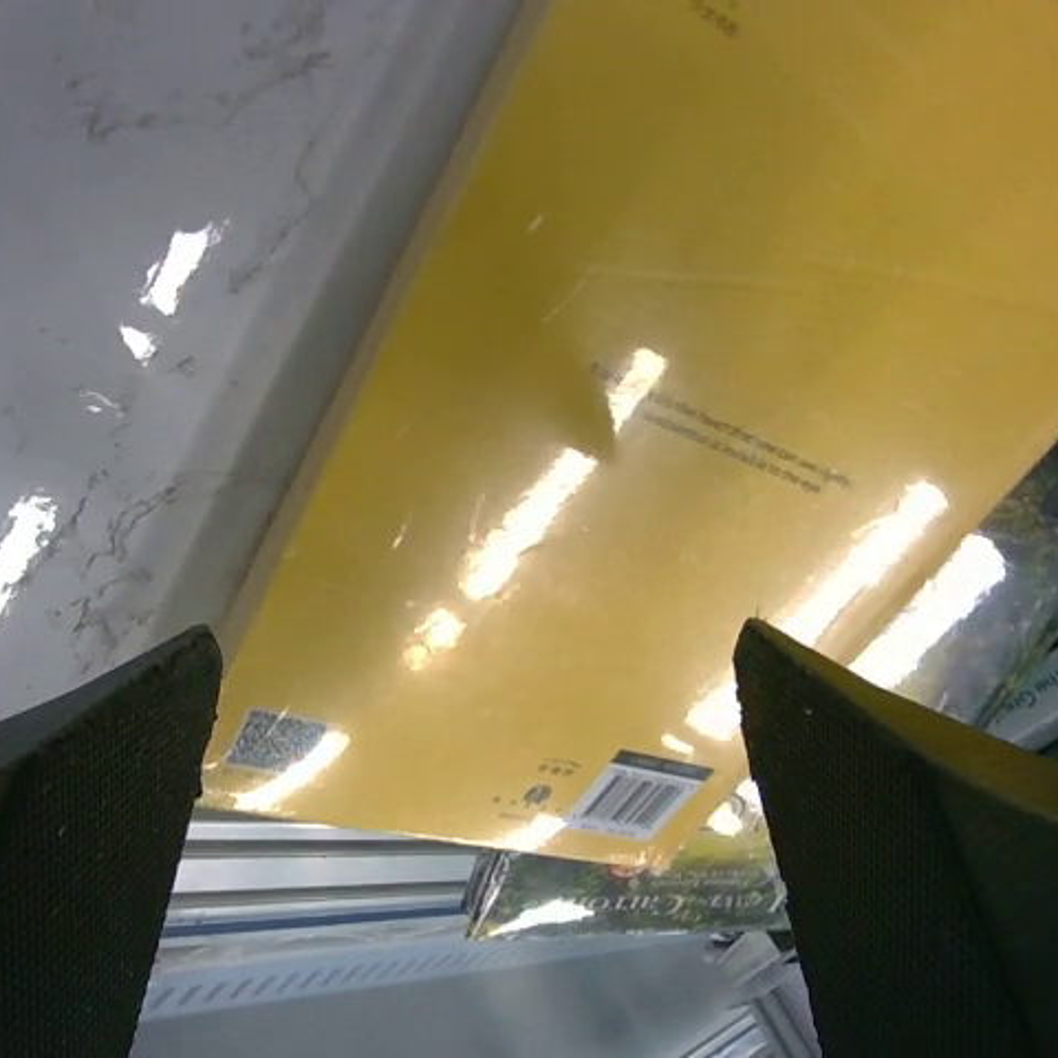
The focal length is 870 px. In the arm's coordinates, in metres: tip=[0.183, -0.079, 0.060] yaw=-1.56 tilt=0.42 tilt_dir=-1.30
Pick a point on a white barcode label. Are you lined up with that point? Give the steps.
White barcode label: at (635, 794)
Spot straight below the gripper: (413, 537)
Offset right in the picture ≈ 0.049 m
Offset up in the picture ≈ -0.096 m
Picture right, in the arm's axes = (cos(yaw), sin(yaw)) = (cos(-1.56), sin(-1.56)) = (0.011, -1.000)
Picture up, in the arm's axes = (-sin(yaw), cos(yaw)) = (1.000, 0.011)
Move = offset right × picture right + offset up × picture up = 0.049 × (0.011, -1.000) + (-0.096) × (1.000, 0.011) = (-0.095, -0.050) m
Target = tip + move = (0.183, -0.079) + (-0.095, -0.050) = (0.088, -0.129) m
Distance to move = √((-0.095)² + (-0.050)²) = 0.107 m
Lined up (within 0.02 m)? 0.107 ≥ 0.02, so no
